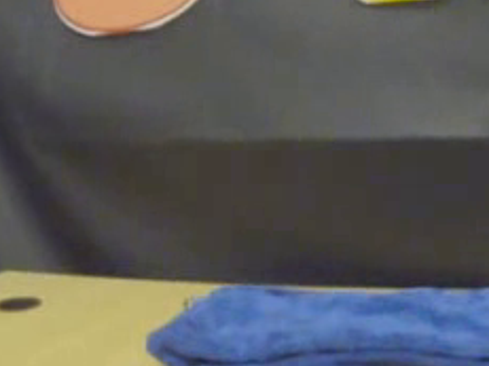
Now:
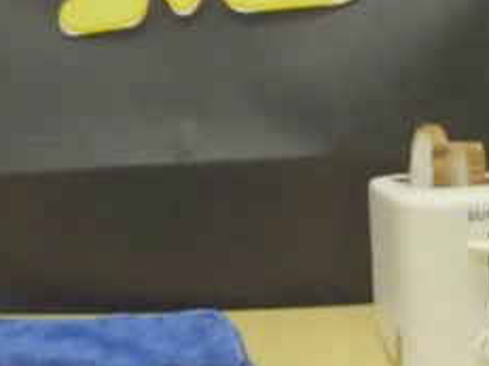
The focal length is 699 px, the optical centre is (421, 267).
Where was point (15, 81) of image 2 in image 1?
[299, 47]
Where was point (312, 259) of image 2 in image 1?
out of view
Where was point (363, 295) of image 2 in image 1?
out of view
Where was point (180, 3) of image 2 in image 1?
out of view
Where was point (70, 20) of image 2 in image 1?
out of view
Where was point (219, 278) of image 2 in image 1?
out of view
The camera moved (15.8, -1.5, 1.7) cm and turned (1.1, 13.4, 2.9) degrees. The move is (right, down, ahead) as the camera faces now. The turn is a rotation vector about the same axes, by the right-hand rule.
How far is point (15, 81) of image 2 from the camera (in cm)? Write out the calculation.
Same point in image 1: (299, 47)
Lens distortion: too large to triangulate
Depth: about 71.2 cm
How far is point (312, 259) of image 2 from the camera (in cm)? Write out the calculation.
Same point in image 1: out of view, so can't triangulate
Depth: about 77.6 cm
